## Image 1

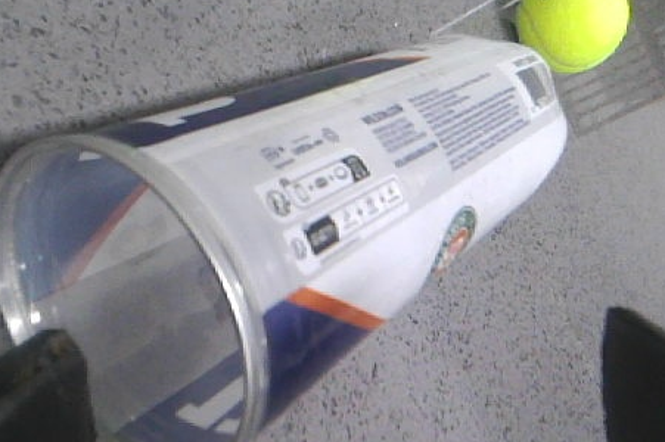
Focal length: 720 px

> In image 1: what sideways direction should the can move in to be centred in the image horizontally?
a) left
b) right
b
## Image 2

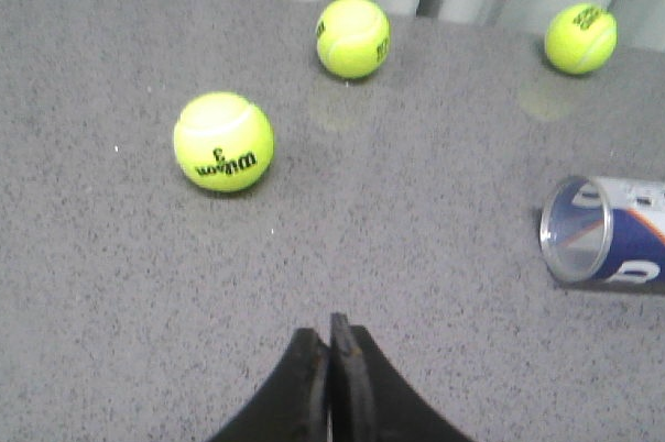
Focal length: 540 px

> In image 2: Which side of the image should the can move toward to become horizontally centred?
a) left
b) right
a
